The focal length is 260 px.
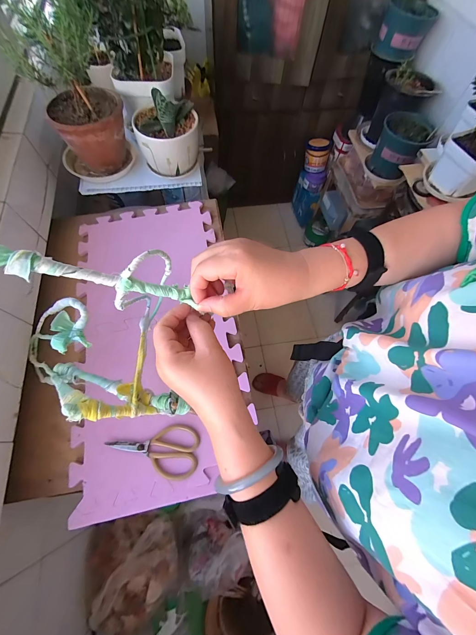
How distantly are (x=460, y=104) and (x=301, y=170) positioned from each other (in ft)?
2.639

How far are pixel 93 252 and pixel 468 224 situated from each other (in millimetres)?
662

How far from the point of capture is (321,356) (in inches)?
15.49

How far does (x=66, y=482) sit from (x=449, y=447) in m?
0.516

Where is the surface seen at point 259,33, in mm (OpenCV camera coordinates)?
(84, -1128, 1037)

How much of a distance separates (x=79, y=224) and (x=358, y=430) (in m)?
0.708

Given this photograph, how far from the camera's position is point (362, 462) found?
9.52 inches

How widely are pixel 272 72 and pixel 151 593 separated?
1801 mm

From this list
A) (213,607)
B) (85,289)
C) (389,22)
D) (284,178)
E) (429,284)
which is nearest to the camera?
(429,284)

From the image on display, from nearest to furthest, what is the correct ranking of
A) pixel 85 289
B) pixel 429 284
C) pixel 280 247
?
pixel 429 284 < pixel 85 289 < pixel 280 247

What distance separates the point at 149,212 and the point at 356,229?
4.001 ft

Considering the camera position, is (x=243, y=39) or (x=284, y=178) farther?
(x=284, y=178)

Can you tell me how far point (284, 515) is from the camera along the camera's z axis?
0.758 ft

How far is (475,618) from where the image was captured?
0.469ft

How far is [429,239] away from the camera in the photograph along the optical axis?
298mm

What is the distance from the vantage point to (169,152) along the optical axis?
0.568 metres

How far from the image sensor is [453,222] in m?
0.296

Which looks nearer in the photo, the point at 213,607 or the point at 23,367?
the point at 23,367

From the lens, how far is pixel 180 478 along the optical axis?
41.1cm

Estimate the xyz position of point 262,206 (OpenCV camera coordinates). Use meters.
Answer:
(0.163, -0.755, 1.798)

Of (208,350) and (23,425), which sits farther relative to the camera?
(23,425)

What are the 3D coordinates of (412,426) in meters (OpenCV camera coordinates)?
(0.139, 0.087, 0.216)

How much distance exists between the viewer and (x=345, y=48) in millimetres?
1142
